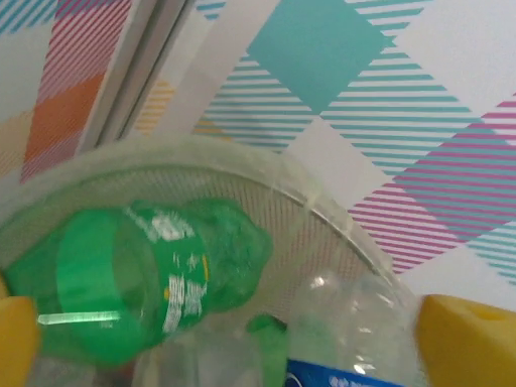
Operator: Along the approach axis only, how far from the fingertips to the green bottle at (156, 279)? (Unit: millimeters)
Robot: 46 mm or so.
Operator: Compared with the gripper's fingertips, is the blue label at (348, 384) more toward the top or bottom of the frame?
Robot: The blue label at (348, 384) is closer to the bottom edge than the gripper's fingertips.
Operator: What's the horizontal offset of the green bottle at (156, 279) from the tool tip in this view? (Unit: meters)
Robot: 0.025 m left, roughly.
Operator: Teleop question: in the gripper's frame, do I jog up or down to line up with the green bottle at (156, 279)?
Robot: It's down.
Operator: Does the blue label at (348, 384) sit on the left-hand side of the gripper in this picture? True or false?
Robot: False
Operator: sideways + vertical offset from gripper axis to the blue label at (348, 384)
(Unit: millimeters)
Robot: It's 54 mm right and 86 mm down in the gripper's frame.
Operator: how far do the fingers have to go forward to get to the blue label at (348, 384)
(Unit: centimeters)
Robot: Estimated 4.3 cm.
